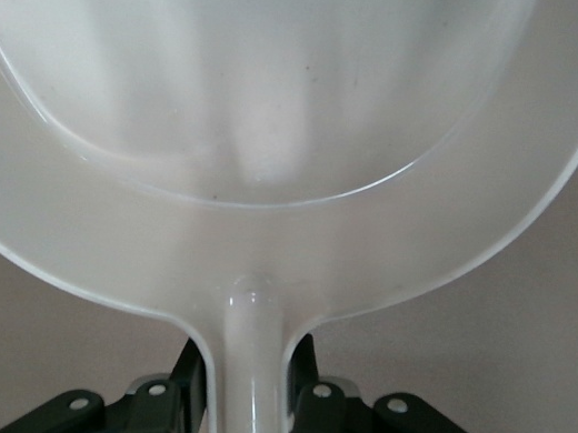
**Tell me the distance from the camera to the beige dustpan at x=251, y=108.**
Roughly 16.7 centimetres from the viewpoint.

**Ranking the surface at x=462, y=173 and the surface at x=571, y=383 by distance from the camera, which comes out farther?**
The farther one is the surface at x=571, y=383.

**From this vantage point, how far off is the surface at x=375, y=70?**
Looks like 16.1 centimetres.

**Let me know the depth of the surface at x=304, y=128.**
Roughly 17.0 centimetres.

